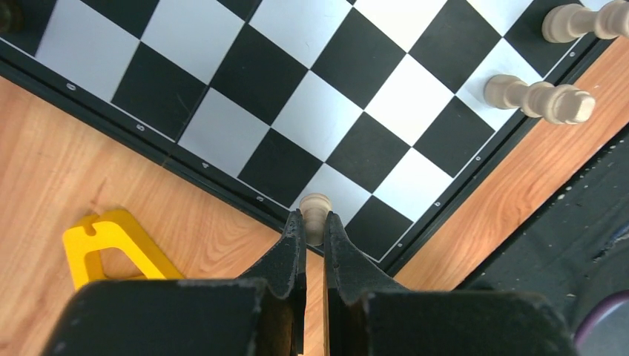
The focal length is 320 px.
Which one's nearer, point 170,186 or the board near 296,111?
Answer:
board near 296,111
Straight-line distance, point 100,273 to the board near 296,111? [m] Round it. Just the number.
Answer:
0.17
If I'm looking through this camera, how far away is point 100,273? [m] Round it. Just the number.
Answer:
0.21
Please tell me the depth of point 52,233 as seen from the camera. [m] Round it. Just the number.
Answer:
0.21
